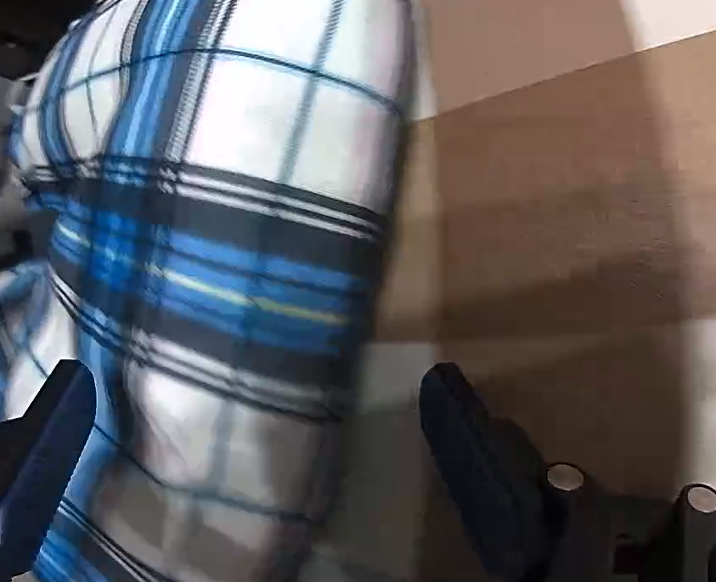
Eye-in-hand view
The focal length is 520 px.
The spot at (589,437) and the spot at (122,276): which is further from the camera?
spot at (122,276)
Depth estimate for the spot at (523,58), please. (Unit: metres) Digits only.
0.121
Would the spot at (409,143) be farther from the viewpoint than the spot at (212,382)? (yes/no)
Yes.
